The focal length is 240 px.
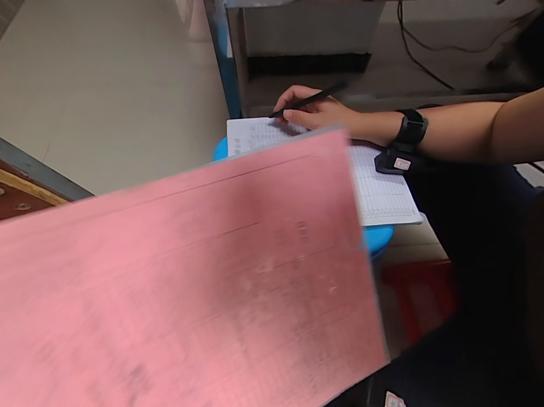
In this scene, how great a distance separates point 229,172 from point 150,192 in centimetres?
4.9

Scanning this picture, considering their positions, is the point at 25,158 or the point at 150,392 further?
the point at 25,158

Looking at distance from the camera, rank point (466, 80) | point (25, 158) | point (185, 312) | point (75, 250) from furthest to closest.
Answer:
1. point (466, 80)
2. point (25, 158)
3. point (185, 312)
4. point (75, 250)

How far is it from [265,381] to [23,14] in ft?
7.54

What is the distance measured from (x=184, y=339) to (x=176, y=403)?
0.149 ft

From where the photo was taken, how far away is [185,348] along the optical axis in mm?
165

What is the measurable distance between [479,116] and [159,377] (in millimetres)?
475

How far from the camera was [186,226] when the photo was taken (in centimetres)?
15.6

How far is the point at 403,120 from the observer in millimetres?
369

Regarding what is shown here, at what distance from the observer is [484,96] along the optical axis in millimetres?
969

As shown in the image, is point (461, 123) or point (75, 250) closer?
point (75, 250)

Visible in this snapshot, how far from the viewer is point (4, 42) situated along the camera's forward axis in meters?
1.35

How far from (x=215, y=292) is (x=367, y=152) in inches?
13.66

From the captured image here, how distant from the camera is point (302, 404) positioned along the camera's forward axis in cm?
19.5

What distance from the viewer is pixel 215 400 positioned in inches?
6.83

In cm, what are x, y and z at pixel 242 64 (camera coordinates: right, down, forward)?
(-13.0, -60.5, 105.8)

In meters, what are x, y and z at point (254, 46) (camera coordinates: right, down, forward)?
(-0.078, -0.689, 1.065)

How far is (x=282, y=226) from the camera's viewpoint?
0.17 m

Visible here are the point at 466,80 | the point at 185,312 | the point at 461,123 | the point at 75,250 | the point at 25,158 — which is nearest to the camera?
the point at 75,250

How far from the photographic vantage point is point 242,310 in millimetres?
175

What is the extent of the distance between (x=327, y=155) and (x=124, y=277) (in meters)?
0.15

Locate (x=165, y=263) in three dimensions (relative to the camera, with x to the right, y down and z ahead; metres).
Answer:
(-0.069, 0.039, 0.157)

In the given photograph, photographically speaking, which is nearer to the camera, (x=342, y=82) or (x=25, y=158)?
(x=25, y=158)
